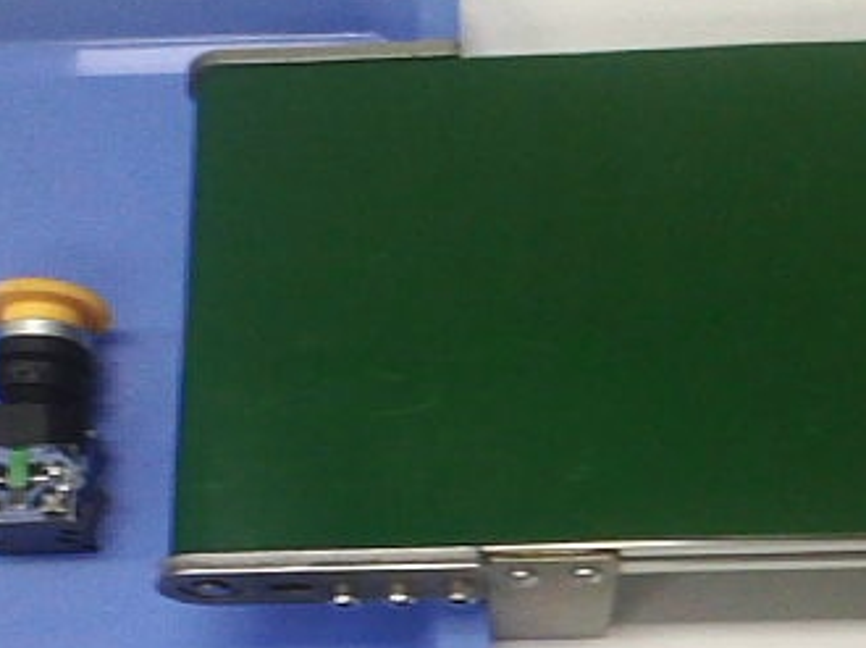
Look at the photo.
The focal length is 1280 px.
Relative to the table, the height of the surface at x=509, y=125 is seven centimetres.
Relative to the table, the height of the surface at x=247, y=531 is seven centimetres.
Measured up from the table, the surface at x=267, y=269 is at seven centimetres.
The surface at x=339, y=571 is seven centimetres above the table.
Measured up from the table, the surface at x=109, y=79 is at zero centimetres.
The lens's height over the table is thirty-six centimetres.
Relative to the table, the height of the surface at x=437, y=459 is seven centimetres.
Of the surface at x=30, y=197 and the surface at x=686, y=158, the surface at x=30, y=197 is lower.
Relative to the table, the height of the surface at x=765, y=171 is seven centimetres.
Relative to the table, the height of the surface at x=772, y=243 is seven centimetres.
